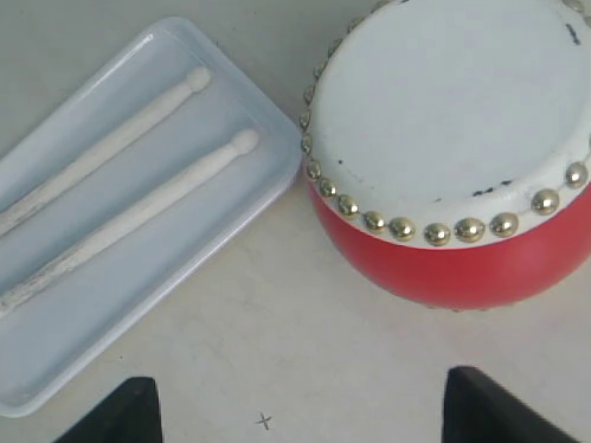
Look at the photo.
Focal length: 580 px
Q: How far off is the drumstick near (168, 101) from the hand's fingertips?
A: 331mm
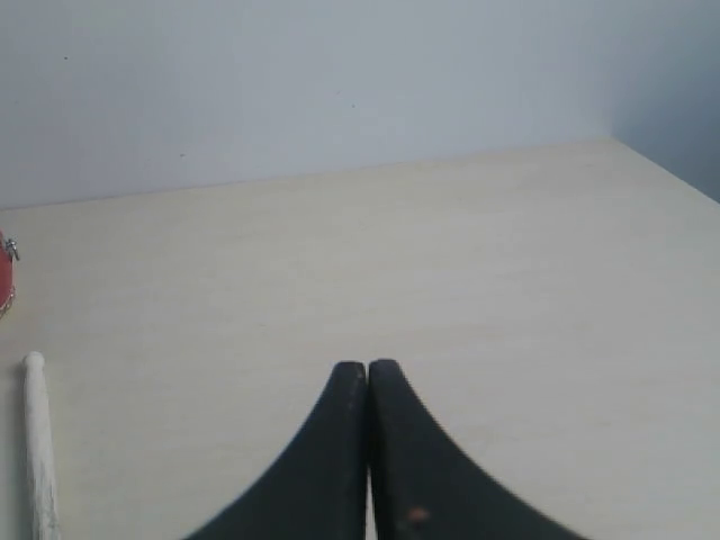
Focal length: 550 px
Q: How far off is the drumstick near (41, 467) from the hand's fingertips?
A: 304mm
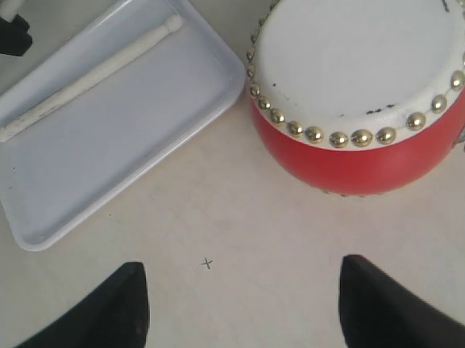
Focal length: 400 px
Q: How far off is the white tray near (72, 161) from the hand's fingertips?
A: 312mm
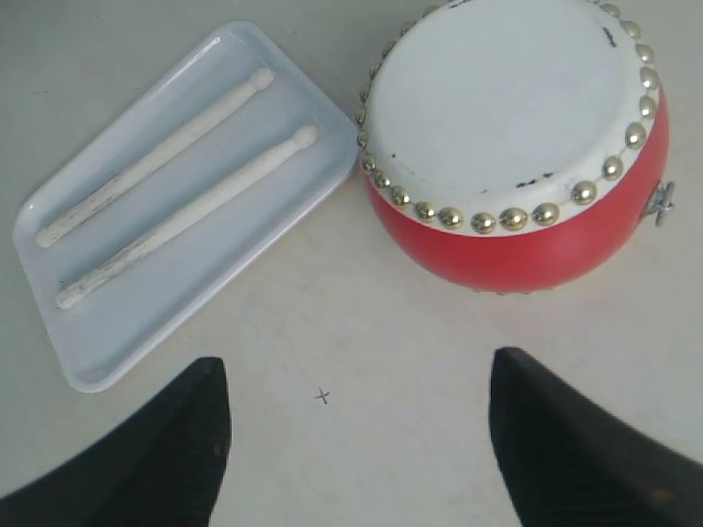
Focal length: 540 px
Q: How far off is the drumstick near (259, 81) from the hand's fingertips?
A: 329mm
